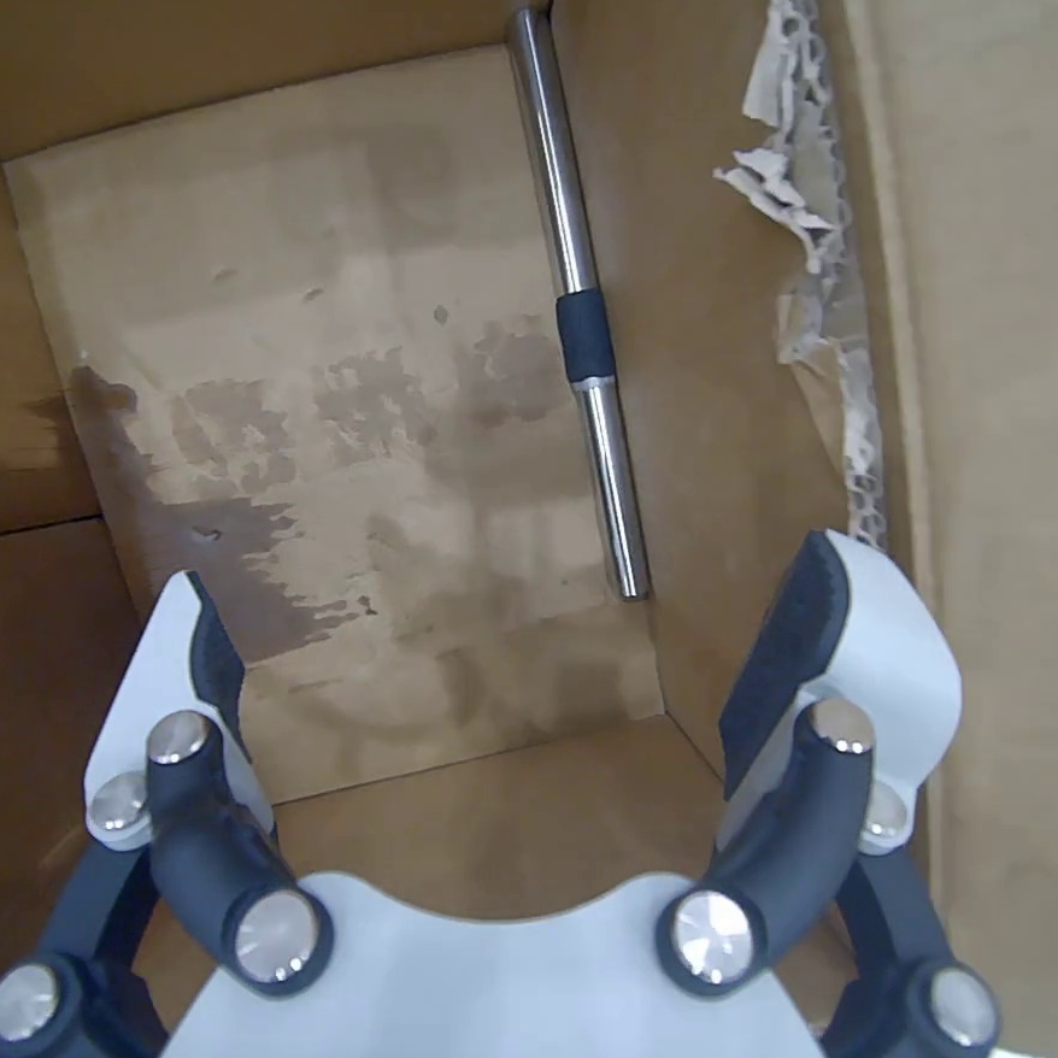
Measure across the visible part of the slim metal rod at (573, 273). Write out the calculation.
True size ~ 23.3 cm
Opposite edges: (525, 9), (633, 599)
Size in the image = sqrt((633 - 525)**2 + (599 - 9)**2) = 600 px
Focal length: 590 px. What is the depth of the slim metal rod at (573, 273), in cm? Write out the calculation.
Depth = focal length * true size / size in the image = 590 * 23.3 / 600 = 22.9 cm
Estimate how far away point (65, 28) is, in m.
0.159
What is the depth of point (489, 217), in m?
0.228
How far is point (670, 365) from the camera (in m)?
0.180
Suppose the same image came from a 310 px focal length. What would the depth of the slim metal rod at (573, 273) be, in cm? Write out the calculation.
Depth = focal length * true size / size in the image = 310 * 23.3 / 600 = 12.0 cm
